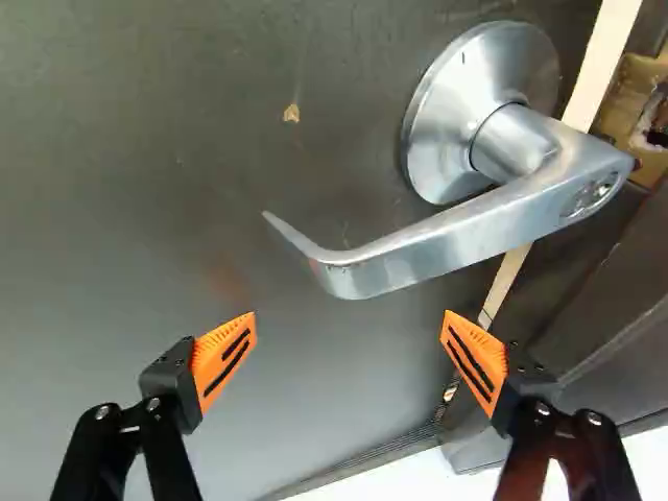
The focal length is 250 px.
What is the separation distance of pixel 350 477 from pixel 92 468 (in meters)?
0.997

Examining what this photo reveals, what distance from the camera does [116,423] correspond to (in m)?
0.099

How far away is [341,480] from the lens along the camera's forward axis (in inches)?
32.43

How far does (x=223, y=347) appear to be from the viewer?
143 millimetres

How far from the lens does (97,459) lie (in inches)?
3.29

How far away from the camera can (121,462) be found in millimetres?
100

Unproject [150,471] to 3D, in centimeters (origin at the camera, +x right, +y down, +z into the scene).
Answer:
(-6.4, 6.9, 8.0)

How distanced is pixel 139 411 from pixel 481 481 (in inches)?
41.15

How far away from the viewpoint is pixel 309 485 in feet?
2.593

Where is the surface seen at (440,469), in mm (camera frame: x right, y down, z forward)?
(319, 675, 798)

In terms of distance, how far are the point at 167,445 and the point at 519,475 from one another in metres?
0.122

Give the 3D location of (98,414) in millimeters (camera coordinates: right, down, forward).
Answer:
(-100, 63, 99)

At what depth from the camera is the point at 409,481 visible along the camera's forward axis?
792 millimetres

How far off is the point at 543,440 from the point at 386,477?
96.7 cm

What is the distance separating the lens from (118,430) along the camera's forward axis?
98 mm

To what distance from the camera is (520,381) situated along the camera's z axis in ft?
0.368
